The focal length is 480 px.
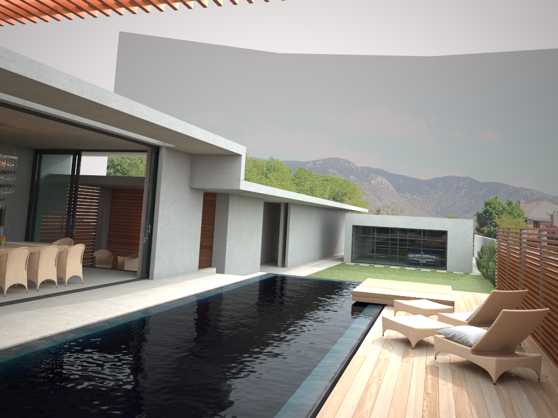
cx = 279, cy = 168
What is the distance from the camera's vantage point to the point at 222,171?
1293 cm

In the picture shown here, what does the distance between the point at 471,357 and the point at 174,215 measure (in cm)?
855

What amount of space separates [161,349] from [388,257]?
2226 centimetres

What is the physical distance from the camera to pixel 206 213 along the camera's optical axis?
57.2 ft

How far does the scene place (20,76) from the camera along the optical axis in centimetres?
607

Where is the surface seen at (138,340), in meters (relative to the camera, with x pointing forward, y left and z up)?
(6.24, 1.83, -2.23)

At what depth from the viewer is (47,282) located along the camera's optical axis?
33.4ft

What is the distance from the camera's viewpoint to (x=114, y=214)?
57.2 ft

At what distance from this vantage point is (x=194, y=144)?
11337 millimetres

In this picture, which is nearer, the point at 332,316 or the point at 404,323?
the point at 404,323

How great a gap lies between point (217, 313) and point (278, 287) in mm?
3570

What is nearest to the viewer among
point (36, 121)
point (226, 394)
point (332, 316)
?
point (226, 394)

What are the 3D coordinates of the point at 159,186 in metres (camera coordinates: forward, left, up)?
(11.84, 2.93, -0.44)

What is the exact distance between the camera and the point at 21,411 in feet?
12.9

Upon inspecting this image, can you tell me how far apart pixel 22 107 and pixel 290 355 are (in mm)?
5943

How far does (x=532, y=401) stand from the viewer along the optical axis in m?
4.78

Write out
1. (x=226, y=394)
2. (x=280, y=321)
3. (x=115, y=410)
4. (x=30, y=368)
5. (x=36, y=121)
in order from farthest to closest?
(x=36, y=121)
(x=280, y=321)
(x=30, y=368)
(x=226, y=394)
(x=115, y=410)

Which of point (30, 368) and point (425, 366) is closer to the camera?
point (30, 368)

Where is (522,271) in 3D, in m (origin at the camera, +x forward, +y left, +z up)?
(8.62, -4.36, -1.85)

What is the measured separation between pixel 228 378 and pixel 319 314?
152 inches

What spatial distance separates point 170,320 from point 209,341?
133 cm

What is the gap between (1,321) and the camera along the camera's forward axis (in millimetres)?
6788
